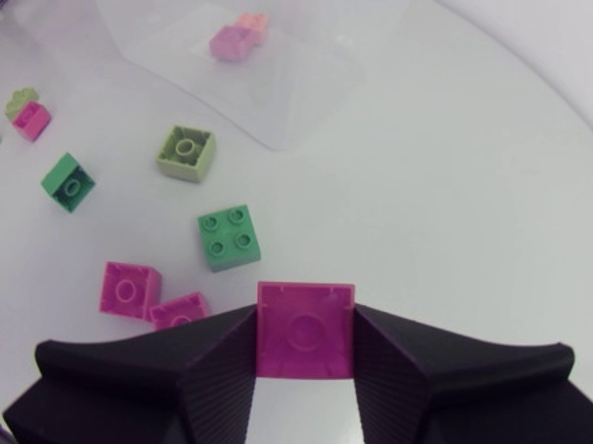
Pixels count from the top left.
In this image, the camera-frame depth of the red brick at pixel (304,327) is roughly 4 in.
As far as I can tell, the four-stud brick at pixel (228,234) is 7 in from the camera.
